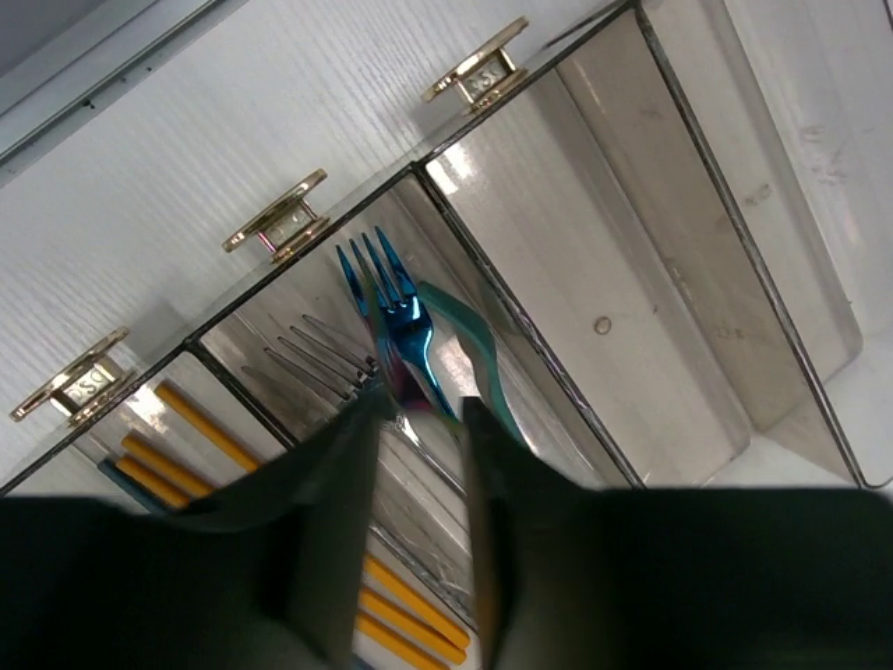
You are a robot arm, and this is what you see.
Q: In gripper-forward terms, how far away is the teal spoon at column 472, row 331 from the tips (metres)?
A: The teal spoon at column 472, row 331: 0.065 m.
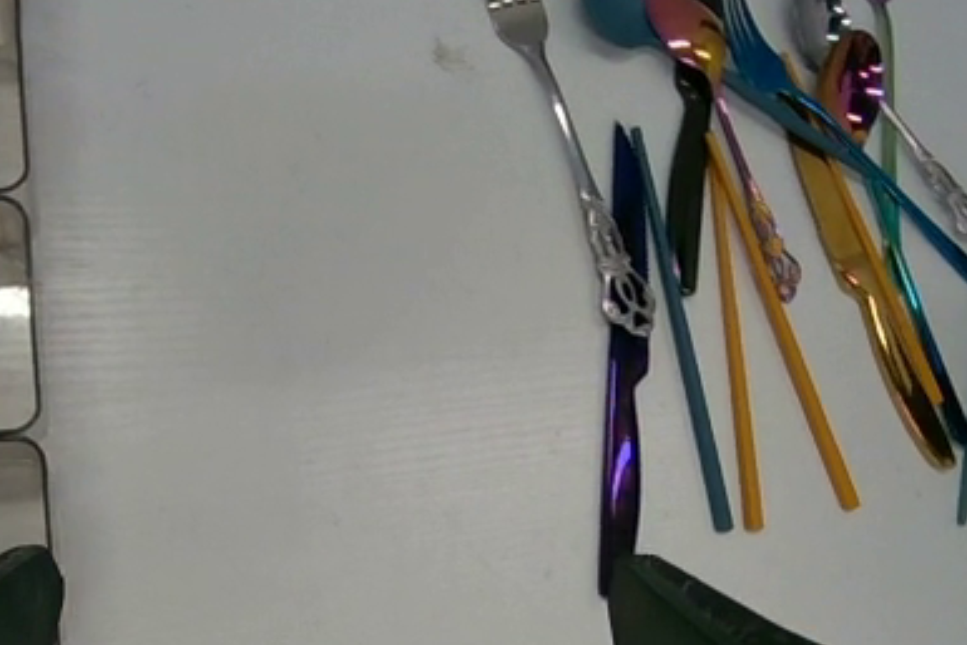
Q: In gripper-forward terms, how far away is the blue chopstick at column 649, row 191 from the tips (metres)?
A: The blue chopstick at column 649, row 191: 0.291 m.
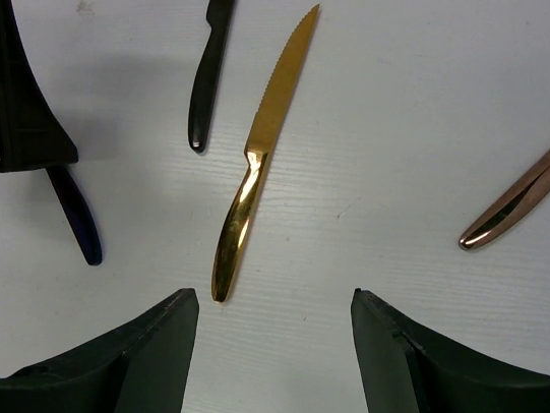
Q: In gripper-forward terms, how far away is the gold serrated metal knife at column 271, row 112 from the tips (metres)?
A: The gold serrated metal knife at column 271, row 112: 0.164 m.
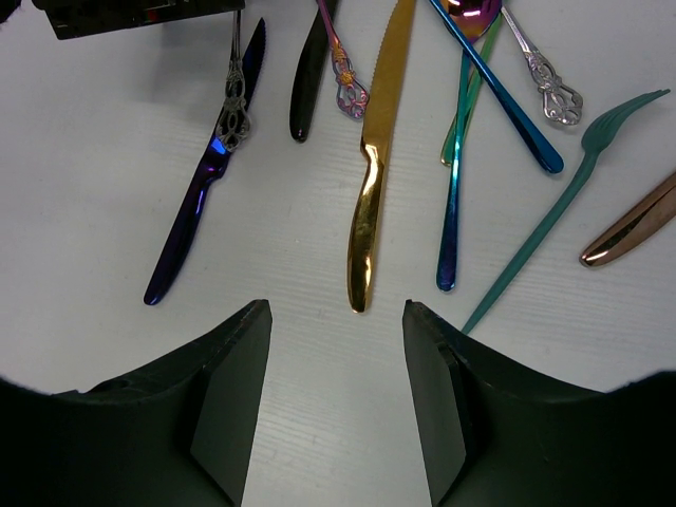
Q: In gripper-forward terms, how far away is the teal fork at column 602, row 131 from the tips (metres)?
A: The teal fork at column 602, row 131: 0.121 m.
